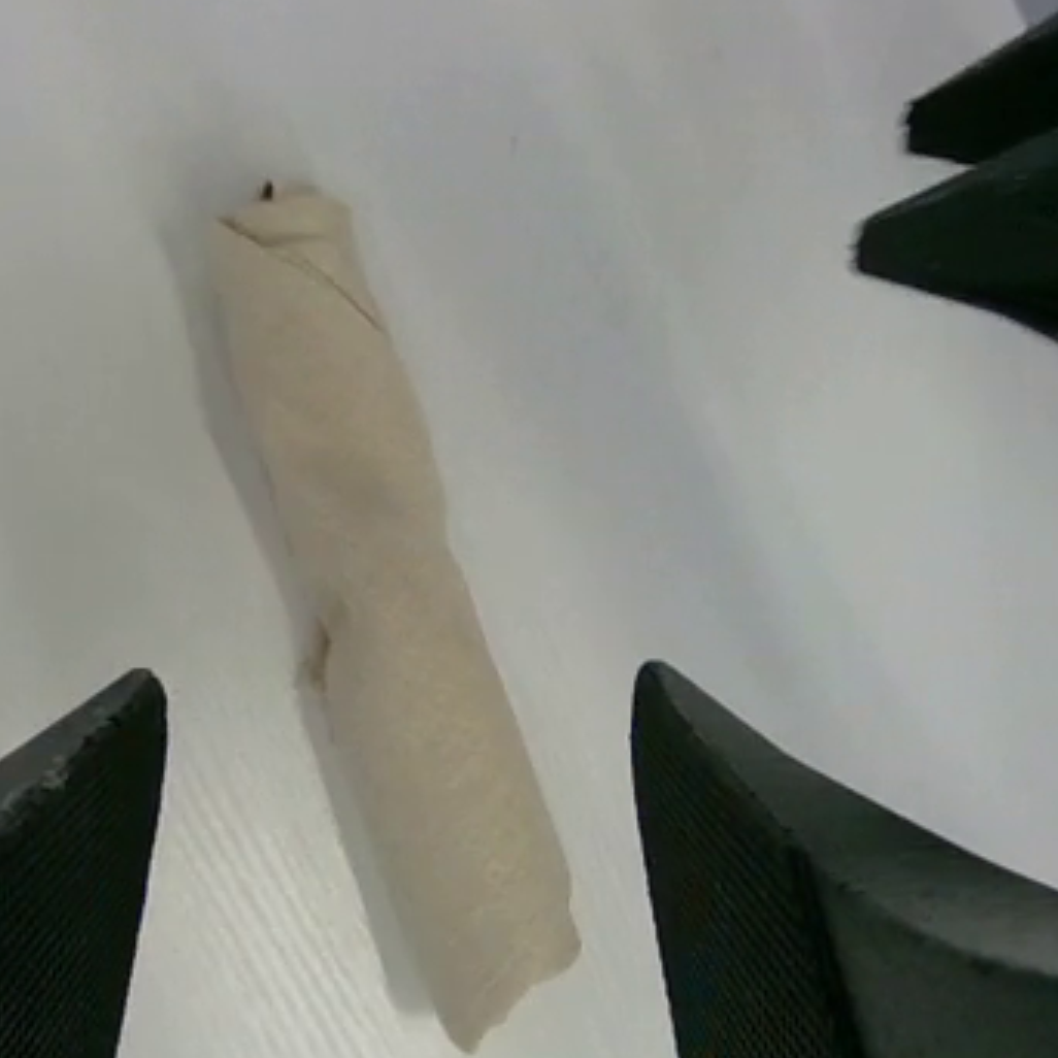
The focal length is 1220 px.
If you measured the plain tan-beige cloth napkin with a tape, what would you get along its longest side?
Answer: 25.4 centimeters
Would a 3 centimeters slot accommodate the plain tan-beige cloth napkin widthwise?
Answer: no
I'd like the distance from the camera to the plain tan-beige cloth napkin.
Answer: 37.2 centimeters
